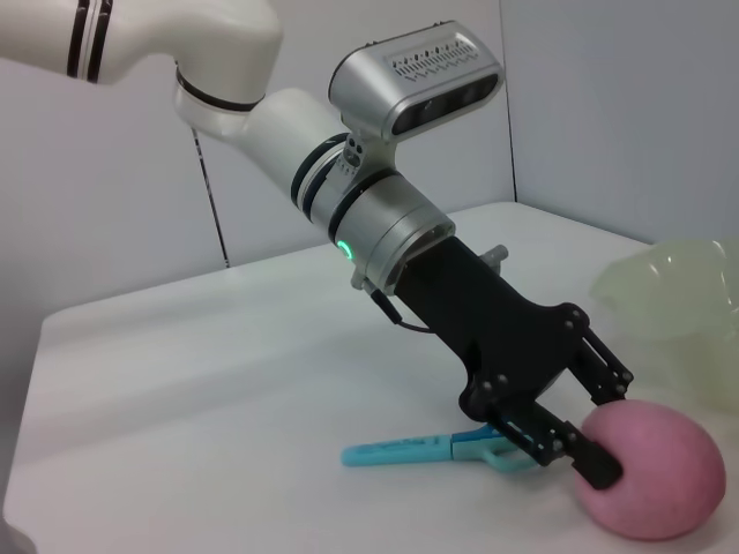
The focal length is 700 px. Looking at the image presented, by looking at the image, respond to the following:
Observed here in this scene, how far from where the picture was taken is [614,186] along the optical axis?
75.7cm

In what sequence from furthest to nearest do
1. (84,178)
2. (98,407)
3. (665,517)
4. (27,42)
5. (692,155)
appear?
1. (84,178)
2. (692,155)
3. (98,407)
4. (27,42)
5. (665,517)

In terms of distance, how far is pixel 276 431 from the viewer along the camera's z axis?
0.483m

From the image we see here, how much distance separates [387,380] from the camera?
1.734 feet

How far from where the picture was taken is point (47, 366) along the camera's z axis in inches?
25.49

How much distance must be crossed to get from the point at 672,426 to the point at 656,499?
0.114 feet

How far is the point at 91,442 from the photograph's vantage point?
50.5 centimetres

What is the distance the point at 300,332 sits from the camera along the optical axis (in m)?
0.636

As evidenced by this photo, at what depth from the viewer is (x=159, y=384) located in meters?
0.578

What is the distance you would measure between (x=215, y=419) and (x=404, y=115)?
0.941ft

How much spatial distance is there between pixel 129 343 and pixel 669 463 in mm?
510

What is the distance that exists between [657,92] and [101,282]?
62.4 centimetres

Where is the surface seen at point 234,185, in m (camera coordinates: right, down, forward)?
(-0.169, -0.111, 0.836)

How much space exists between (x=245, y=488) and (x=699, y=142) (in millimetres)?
483

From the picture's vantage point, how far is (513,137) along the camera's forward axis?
3.076 feet

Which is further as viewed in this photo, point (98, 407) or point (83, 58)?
point (98, 407)

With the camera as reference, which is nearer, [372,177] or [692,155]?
[372,177]

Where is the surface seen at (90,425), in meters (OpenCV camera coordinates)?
(-0.215, 0.110, 0.529)

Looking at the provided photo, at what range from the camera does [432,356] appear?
1.821 ft

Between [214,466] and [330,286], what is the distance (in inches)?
12.34

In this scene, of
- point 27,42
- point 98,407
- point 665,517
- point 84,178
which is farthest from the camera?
point 84,178

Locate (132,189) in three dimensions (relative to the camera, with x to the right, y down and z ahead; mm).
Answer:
(-276, -100, 794)

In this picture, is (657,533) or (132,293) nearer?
(657,533)
